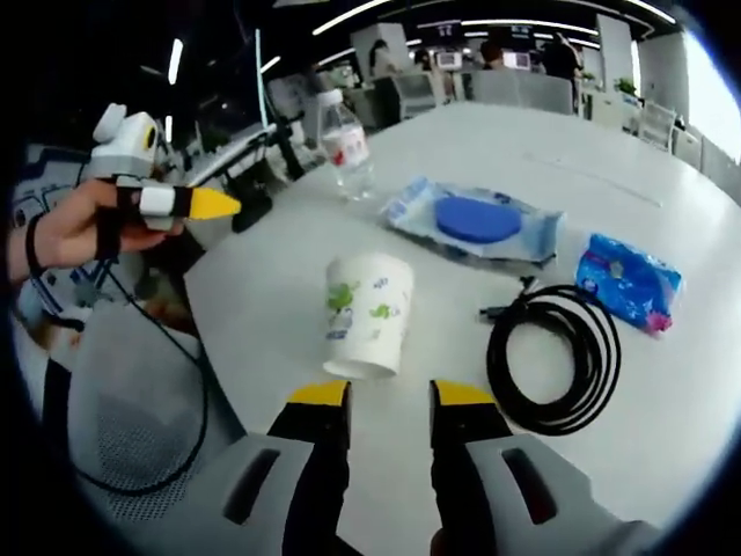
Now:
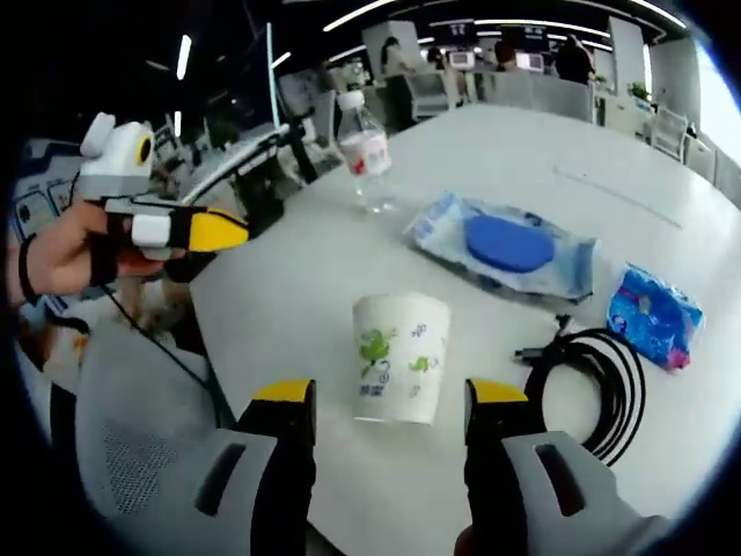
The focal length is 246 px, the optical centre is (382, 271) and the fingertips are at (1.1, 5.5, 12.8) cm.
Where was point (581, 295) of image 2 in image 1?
[544, 258]
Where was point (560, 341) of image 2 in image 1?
[524, 298]
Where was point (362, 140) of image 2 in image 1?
[341, 134]
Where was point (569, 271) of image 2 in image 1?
[534, 239]
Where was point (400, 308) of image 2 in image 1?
[364, 265]
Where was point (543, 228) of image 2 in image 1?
[511, 205]
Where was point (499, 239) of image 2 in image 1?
[468, 215]
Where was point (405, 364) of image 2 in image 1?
[367, 311]
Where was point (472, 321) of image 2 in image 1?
[439, 285]
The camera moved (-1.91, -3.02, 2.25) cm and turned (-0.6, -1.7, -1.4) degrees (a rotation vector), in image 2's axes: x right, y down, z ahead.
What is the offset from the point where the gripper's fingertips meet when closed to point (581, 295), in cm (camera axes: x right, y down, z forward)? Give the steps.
In image 1: (544, 258)
Lens distortion: too large to triangulate
Depth by eye ≈ 15.7 cm
Right of the camera ≈ 16.9 cm
Down from the camera ≈ 2.1 cm
Offset = (right, down, depth) − fingertips = (16.9, 2.1, 15.7) − (1.1, 5.5, 12.8) = (15.8, -3.4, 2.9) cm
Between the fingers? no
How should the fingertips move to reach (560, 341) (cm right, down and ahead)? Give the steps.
In image 1: (524, 298)
Lens distortion: too large to triangulate
Depth by eye ≈ 14.6 cm
Right of the camera ≈ 13.6 cm
Down from the camera ≈ 5.4 cm
Offset = (right, down, depth) − fingertips = (13.6, 5.4, 14.6) − (1.1, 5.5, 12.8) = (12.5, -0.1, 1.8) cm
Between the fingers? no
